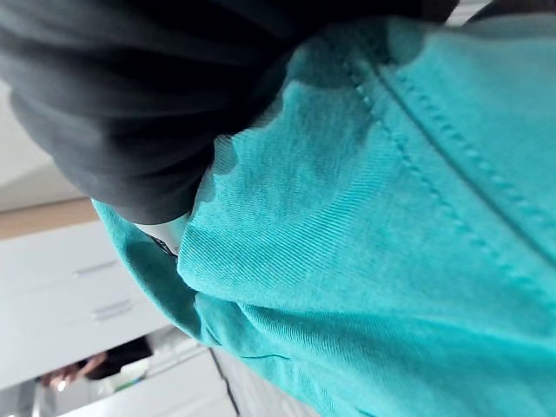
Find the distance between the teal cloth at (391, 218) and the camera. In inches, please. Digits only.
2

Tell me how far into the scene point (200, 239) sits, measured from the camera. In inches, please. Digits only.
3

Looking at this photo, what's the depth of point (448, 250), in inches? Digits only.
2

Less than 5 in from the camera: is that where point (252, 162) is?
Yes

